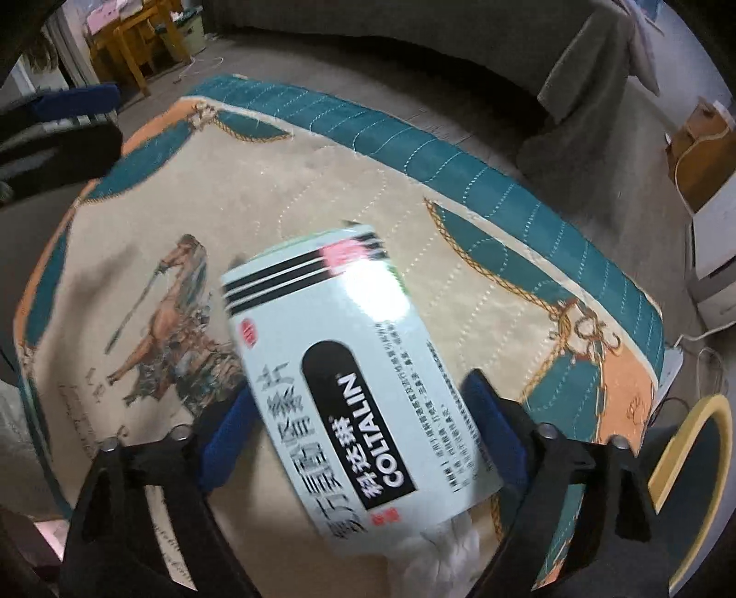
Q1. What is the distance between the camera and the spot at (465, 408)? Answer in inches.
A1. I'd say 3.6 inches.

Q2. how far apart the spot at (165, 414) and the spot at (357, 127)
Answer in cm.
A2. Roughly 20.5 centimetres.

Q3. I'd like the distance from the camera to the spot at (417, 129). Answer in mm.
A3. Estimated at 162 millimetres.

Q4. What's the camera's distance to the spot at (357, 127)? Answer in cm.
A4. Roughly 16.0 centimetres from the viewpoint.

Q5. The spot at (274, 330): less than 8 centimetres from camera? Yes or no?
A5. No

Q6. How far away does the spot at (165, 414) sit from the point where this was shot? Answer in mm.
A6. 113 millimetres from the camera.

